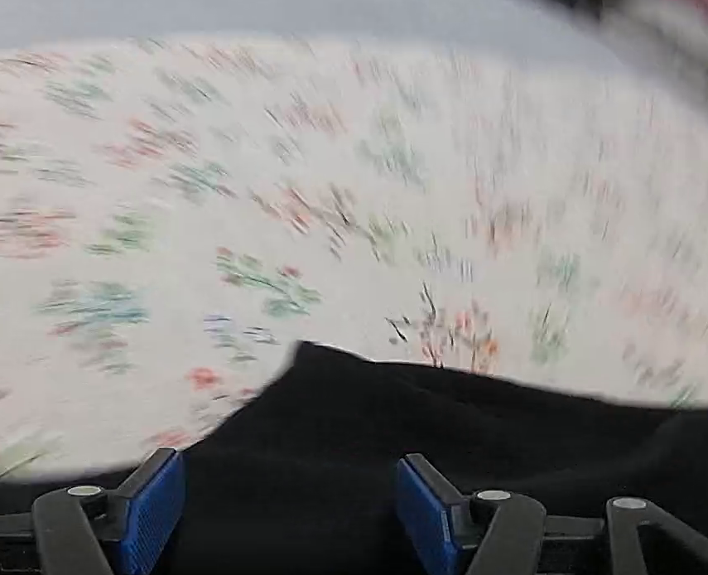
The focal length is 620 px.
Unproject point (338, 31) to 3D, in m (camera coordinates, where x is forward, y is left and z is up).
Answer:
(0.570, 0.011, 0.251)

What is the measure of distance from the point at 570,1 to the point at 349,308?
797 millimetres

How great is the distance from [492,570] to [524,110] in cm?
51.8

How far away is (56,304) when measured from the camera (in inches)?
9.76

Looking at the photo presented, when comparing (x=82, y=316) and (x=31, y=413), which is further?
(x=82, y=316)

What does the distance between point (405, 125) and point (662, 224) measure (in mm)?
218

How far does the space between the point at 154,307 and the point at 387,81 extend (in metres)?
0.317

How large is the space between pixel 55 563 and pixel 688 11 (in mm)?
939

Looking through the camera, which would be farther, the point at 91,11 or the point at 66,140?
the point at 91,11

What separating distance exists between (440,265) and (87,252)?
0.181 meters

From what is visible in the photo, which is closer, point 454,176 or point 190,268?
point 190,268

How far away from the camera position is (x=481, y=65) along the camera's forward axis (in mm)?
598

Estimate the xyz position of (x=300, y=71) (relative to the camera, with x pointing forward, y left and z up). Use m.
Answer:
(0.472, 0.040, 0.172)

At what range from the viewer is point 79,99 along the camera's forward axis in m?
0.370

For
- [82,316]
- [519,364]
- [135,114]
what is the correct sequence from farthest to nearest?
[135,114] > [519,364] > [82,316]

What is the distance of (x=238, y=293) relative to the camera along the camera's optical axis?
11.02 inches

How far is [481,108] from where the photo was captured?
19.97 inches

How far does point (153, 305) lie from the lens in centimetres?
26.3

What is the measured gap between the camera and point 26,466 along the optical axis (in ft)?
0.635

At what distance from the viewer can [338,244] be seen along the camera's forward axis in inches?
12.70

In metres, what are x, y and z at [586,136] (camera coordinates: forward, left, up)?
(0.534, -0.217, 0.141)

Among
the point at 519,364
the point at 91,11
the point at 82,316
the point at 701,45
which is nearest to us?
the point at 82,316

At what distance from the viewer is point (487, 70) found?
59.1 cm
